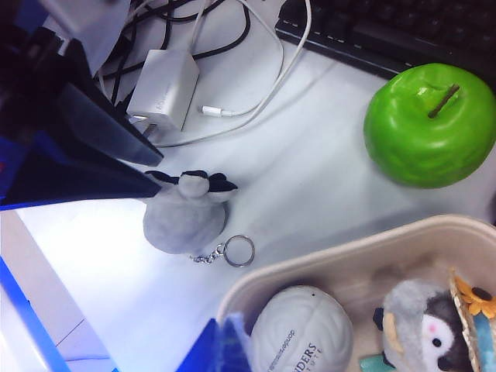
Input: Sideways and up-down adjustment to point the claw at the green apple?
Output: Right: 11.2 centimetres and up: 0.0 centimetres
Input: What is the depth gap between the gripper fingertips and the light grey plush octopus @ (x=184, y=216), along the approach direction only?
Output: 13.0 centimetres
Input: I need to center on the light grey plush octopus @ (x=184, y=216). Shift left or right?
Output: Left
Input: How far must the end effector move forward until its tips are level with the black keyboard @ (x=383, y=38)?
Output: 23.7 centimetres
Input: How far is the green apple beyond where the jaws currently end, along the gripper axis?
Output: 13.7 centimetres
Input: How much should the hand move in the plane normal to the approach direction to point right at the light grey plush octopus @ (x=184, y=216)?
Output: Left: 4.0 centimetres and down: 6.2 centimetres
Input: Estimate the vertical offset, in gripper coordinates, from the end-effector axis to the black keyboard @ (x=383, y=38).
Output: Up: 3.5 centimetres
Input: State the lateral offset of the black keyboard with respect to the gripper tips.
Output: Right: 10.6 centimetres
